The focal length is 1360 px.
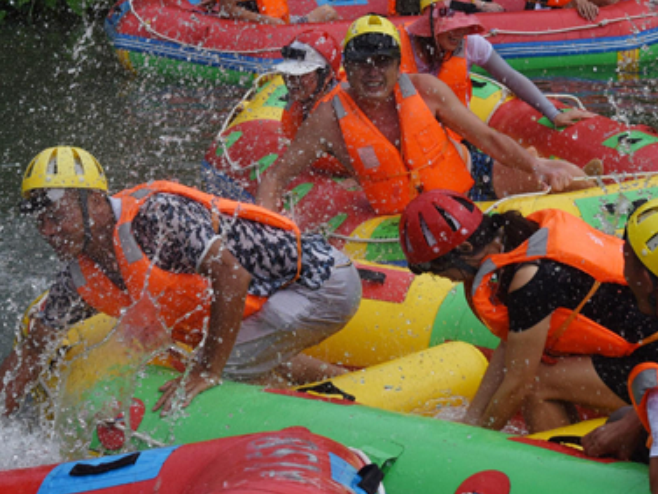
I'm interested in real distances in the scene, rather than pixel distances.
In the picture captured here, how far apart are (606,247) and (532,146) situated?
10.1 ft

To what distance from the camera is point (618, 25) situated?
10761 mm

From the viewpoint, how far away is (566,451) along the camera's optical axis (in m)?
3.96

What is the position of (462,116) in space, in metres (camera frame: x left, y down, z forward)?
(-0.62, -0.60, 6.24)

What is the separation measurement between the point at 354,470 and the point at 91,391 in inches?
62.0

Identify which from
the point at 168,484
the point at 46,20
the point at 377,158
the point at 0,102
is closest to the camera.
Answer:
the point at 168,484

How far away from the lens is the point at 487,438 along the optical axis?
409 cm

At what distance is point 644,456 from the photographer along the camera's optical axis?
12.6 feet

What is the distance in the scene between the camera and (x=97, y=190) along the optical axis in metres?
4.60

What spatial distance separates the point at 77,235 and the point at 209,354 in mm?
600

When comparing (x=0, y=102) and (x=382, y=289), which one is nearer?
(x=382, y=289)

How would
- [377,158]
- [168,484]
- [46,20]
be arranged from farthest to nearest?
1. [46,20]
2. [377,158]
3. [168,484]

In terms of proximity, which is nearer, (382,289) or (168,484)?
(168,484)

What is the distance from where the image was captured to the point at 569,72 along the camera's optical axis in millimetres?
10763

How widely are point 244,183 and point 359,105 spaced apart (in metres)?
1.08

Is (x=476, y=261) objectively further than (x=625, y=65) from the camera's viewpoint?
No

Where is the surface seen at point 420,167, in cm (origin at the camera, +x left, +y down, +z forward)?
(-42, -36, 621)

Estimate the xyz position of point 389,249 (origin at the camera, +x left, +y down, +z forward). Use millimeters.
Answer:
(-274, 11, 6141)

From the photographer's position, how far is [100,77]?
11.4 metres

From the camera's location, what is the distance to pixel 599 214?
6.05 metres

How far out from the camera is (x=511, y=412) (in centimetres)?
441

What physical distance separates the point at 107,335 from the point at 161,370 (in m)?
0.31

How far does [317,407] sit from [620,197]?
2.29 metres
